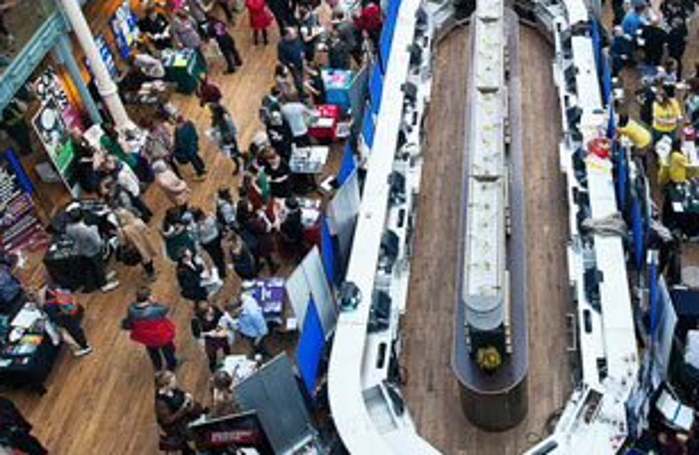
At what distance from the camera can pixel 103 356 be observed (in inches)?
548

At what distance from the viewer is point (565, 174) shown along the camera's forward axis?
1396cm

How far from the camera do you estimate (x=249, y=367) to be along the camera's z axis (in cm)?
1185

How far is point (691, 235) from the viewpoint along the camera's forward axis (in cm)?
1338

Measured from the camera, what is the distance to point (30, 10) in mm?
15556

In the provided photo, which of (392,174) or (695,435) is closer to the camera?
(695,435)

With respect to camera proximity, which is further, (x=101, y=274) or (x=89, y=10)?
(x=89, y=10)

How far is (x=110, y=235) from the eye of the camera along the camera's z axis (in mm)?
14741

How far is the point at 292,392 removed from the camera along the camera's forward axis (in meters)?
10.8

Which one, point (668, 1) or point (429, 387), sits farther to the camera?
point (668, 1)

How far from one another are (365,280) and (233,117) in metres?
7.21

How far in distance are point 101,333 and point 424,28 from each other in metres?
8.79

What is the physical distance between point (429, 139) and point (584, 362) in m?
6.81

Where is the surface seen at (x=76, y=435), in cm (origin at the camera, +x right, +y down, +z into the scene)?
(-361, 281, 1285)

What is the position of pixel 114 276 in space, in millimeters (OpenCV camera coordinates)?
(-3755, 758, 15156)

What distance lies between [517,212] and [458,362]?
3328mm

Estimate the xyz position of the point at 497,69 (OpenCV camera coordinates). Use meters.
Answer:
(2.45, -2.62, 13.67)

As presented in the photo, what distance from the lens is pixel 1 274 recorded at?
45.7 ft

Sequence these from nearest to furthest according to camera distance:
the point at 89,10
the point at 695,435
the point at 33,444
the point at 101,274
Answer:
the point at 695,435, the point at 33,444, the point at 101,274, the point at 89,10

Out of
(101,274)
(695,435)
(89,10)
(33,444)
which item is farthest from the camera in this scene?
(89,10)

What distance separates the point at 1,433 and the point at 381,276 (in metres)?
5.12

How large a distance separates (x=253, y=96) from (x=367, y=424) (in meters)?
9.96

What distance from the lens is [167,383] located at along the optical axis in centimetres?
1132
